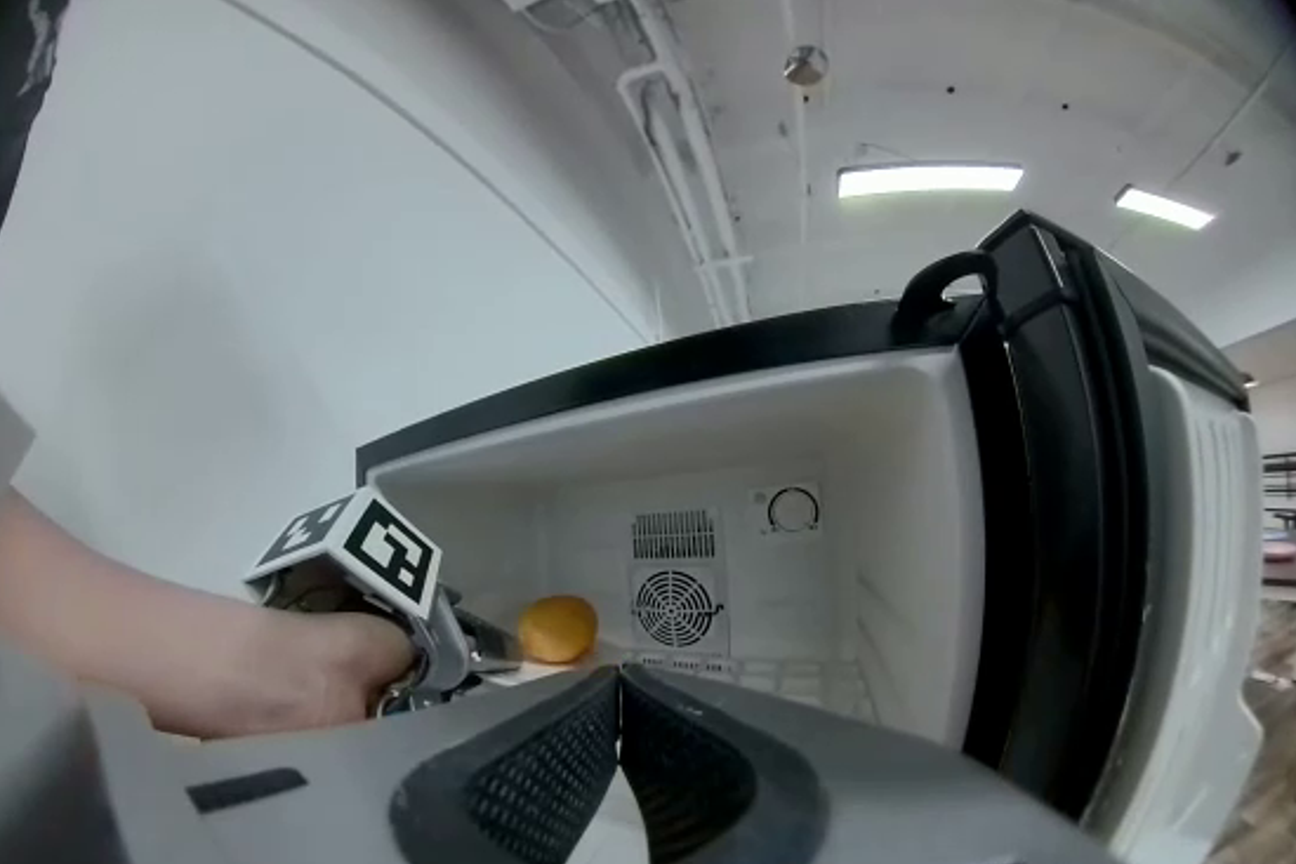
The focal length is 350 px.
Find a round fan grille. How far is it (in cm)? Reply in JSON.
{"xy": [677, 613], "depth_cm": 33.1}
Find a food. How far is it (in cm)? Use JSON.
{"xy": [557, 629], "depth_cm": 28.5}
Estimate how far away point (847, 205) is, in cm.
208.3
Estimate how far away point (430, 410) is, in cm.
62.4
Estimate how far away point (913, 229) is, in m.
2.17
